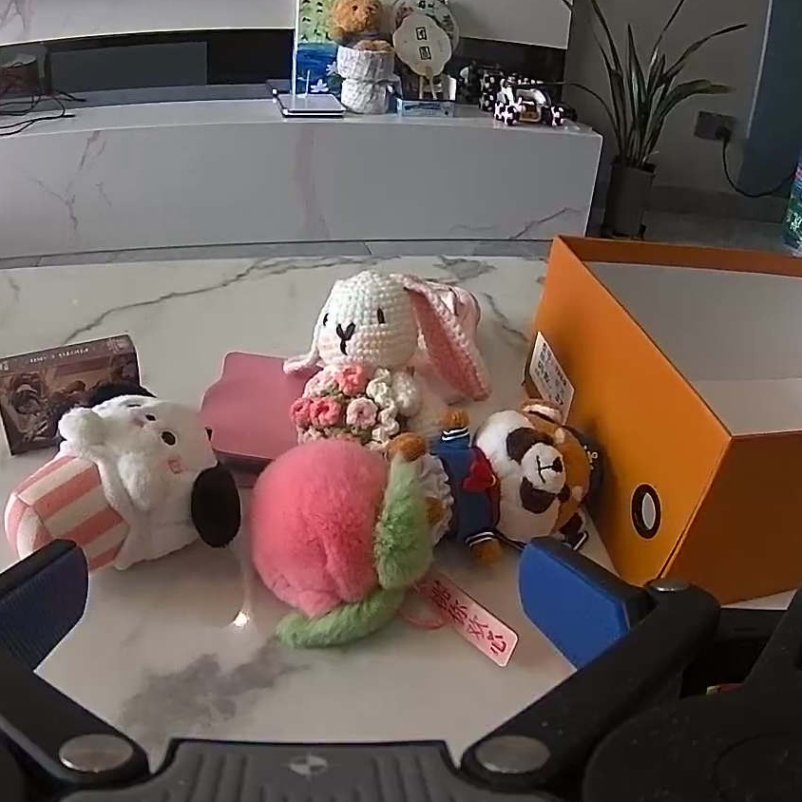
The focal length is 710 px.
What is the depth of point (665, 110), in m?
1.648
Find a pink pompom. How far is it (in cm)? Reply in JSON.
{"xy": [315, 500], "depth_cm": 30.5}
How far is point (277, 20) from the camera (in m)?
1.661
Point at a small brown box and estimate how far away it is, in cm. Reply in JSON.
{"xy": [42, 384], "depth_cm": 40.0}
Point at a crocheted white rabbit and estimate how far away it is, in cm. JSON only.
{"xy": [379, 320], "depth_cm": 38.0}
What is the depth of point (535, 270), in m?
0.675
